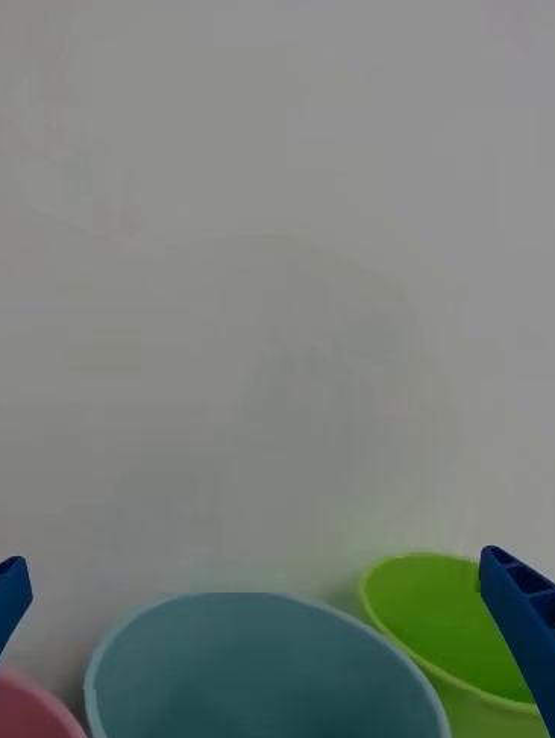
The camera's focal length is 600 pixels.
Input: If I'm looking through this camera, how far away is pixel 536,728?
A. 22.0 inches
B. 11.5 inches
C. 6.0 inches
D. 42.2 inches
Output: B
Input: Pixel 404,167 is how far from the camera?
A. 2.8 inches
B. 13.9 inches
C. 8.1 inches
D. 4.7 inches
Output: B
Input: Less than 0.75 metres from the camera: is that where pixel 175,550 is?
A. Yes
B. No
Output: A
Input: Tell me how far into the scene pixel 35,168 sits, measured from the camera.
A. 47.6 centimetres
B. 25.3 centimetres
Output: B
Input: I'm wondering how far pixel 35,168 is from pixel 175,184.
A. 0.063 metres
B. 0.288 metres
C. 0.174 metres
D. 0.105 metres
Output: A
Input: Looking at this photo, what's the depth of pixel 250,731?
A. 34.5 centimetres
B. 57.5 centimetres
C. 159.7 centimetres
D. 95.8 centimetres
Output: A
